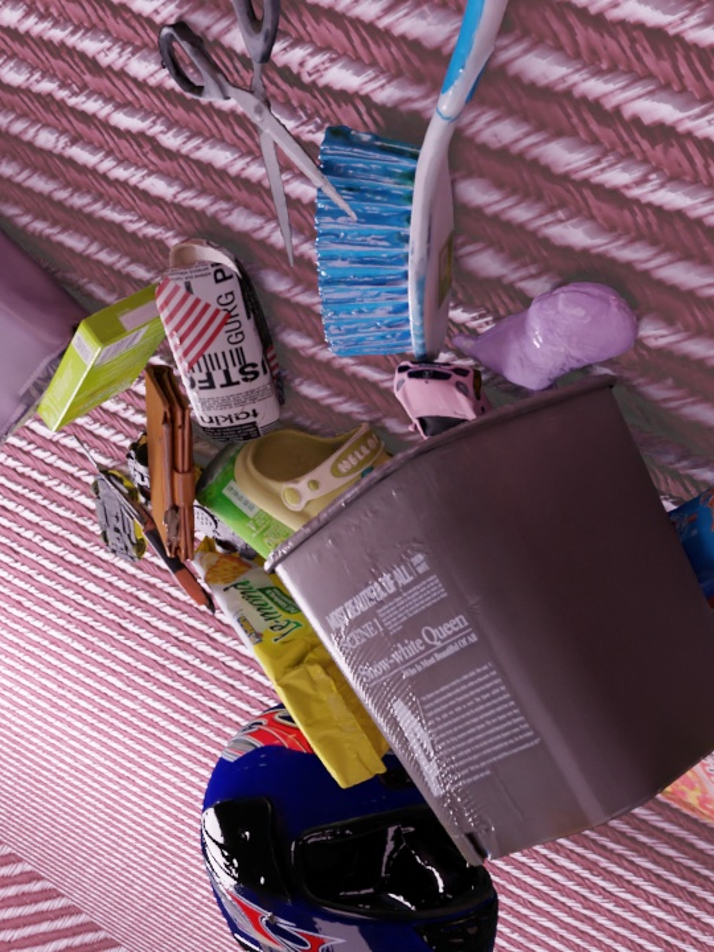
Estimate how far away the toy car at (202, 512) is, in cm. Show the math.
Opposite edges: (139, 437), (260, 560)
Real size ≈ 15.2 cm
Size in pixels = √((260 − 139)² + (560 − 437)²) = 173 px
Focal length ≈ 1210 px
Distance from the camera = focal length × real size ÷ size in pixels = 1210 × 15.2 ÷ 173 = 106.3 cm
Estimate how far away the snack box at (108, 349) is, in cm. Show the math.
Opposite edges: (36, 409), (164, 329)
Real size ≈ 11.5 cm
Size in pixels = √((164 − 36)² + (409 − 329)²) = 151 px
Distance from the camera = focal length × real size ÷ size in pixels = 1210 × 11.5 ÷ 151 = 92.2 cm
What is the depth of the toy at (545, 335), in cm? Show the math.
Opposite edges: (484, 366), (627, 302)
Real size ≈ 9.2 cm
Size in pixels = √((627 − 484)² + (366 − 302)²) = 157 px
Distance from the camera = focal length × real size ÷ size in pixels = 1210 × 9.2 ÷ 157 = 70.9 cm
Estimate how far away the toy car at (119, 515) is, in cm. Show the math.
Opposite edges: (104, 470), (133, 563)
Real size ≈ 9.4 cm
Size in pixels = √((133 − 104)² + (563 − 470)²) = 97 px
Distance from the camera = focal length × real size ÷ size in pixels = 1210 × 9.4 ÷ 97 = 117.3 cm
